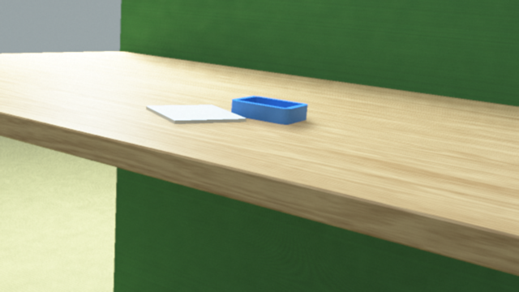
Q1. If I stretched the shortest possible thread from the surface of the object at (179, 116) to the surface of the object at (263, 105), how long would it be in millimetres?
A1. 4

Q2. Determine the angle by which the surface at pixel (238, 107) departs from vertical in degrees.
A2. 0

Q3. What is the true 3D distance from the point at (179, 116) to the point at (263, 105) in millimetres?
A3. 114

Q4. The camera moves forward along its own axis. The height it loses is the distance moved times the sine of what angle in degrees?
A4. 13

